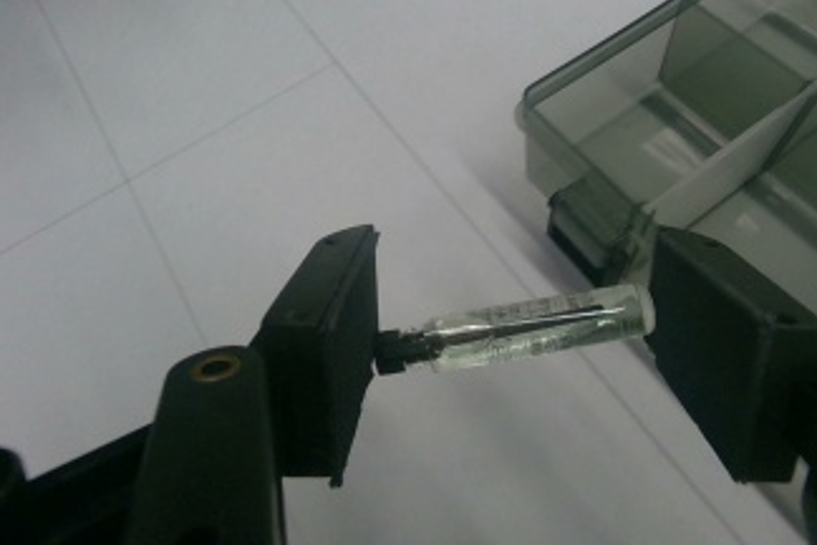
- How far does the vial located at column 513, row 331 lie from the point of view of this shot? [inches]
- 3.3 in
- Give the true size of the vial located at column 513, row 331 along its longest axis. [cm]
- 4.3 cm
